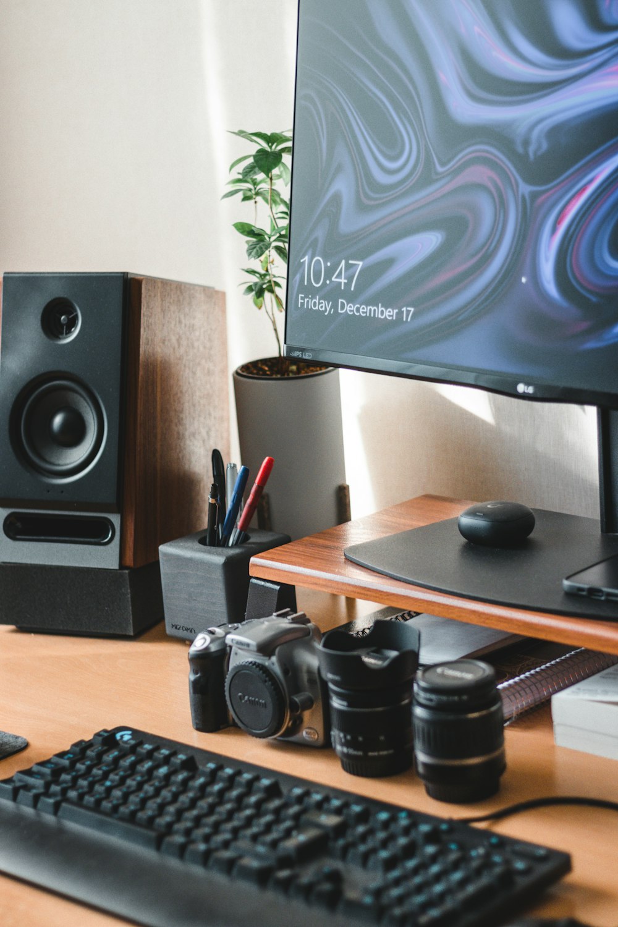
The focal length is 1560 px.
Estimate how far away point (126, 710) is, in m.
1.39
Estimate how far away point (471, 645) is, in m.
1.40
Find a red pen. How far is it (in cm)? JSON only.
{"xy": [254, 497], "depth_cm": 154.6}
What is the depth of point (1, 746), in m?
1.33
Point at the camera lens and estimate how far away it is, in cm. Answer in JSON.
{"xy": [371, 696], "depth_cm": 125.6}
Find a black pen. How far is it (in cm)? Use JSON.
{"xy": [220, 484], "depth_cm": 157.7}
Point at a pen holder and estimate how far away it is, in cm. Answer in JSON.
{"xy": [207, 580], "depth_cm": 152.3}
